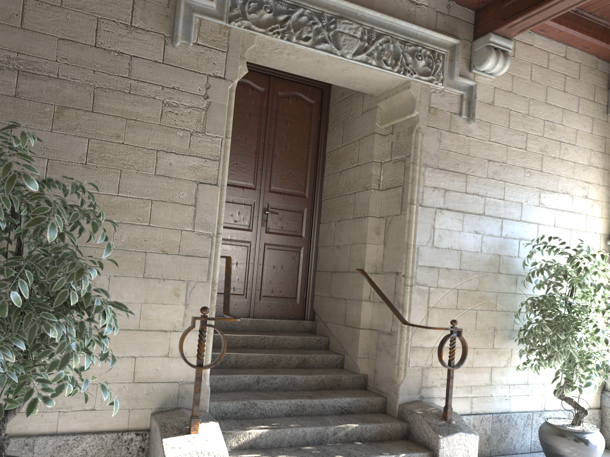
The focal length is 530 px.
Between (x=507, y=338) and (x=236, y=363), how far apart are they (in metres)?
1.98

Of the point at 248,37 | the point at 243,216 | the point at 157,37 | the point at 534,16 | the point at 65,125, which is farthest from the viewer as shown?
the point at 243,216

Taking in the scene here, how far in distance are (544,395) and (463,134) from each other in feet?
6.83

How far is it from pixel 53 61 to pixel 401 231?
228cm

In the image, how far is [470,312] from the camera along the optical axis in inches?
147

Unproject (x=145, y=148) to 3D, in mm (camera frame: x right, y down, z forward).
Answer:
(-838, -550, 2773)

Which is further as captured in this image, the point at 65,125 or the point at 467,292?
the point at 467,292

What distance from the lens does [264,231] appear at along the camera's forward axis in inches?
171

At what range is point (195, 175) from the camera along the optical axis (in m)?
2.89

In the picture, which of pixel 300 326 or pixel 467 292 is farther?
pixel 300 326

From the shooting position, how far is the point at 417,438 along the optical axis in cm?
325

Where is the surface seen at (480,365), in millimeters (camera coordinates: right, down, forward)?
(1249, 802, 3756)

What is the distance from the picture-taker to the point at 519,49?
13.0 ft

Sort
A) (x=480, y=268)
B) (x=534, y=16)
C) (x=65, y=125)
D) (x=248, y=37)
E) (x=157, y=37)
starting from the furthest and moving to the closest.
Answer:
1. (x=480, y=268)
2. (x=534, y=16)
3. (x=248, y=37)
4. (x=157, y=37)
5. (x=65, y=125)

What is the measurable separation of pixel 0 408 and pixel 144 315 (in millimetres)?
1063

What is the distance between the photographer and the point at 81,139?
2640 millimetres

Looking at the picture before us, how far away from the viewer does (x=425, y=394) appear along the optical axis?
3.55m

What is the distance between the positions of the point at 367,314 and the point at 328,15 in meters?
2.01

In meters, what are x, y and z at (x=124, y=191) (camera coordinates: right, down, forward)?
(-0.93, -0.32, 2.73)

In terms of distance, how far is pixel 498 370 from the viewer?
3833 mm

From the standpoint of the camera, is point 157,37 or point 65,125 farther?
point 157,37

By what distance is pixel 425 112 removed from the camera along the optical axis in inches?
140

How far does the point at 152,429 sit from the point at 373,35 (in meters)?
2.67
